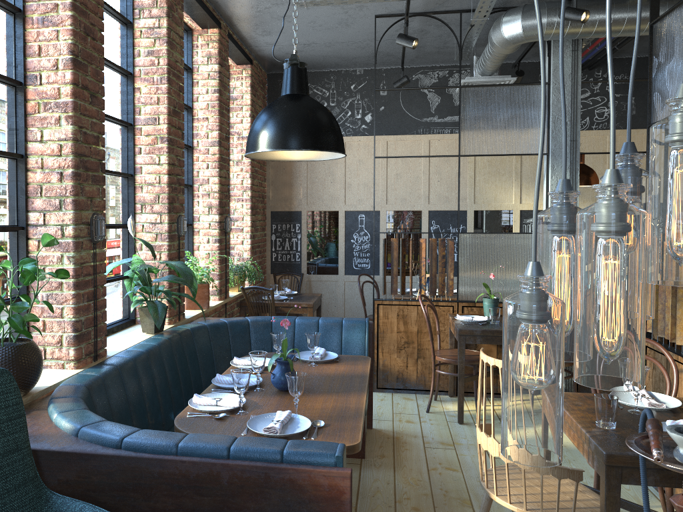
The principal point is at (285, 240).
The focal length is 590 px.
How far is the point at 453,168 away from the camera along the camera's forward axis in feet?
22.2

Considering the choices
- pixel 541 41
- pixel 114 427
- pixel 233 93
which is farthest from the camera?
pixel 233 93

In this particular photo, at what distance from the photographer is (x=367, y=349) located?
4110 mm

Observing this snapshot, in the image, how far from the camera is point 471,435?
165 inches

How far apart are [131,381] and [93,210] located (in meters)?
0.88

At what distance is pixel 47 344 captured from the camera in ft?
9.26

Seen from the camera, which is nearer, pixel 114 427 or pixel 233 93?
pixel 114 427

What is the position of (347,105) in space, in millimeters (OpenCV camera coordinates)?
(732, -1602, 6961)

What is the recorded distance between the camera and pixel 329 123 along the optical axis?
2.86 metres

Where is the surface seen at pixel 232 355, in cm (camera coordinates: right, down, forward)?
(-37, 80, 411)

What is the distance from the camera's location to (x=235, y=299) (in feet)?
18.7

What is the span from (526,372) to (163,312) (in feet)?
9.74

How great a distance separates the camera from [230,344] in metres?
4.12

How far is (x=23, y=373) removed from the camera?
90.8 inches

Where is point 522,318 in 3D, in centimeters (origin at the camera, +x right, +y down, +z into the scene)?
(31, 10, 77)

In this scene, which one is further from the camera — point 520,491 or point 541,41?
point 520,491

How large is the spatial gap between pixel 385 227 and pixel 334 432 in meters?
4.69

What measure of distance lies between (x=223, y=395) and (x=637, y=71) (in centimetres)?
603

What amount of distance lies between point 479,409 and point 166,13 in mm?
3121

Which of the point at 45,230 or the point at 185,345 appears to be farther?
the point at 185,345

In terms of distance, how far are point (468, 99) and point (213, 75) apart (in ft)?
7.28

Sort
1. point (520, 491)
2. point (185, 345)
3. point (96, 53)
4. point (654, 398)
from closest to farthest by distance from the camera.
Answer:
point (520, 491) < point (654, 398) < point (96, 53) < point (185, 345)

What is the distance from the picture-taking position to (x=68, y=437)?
79.6 inches
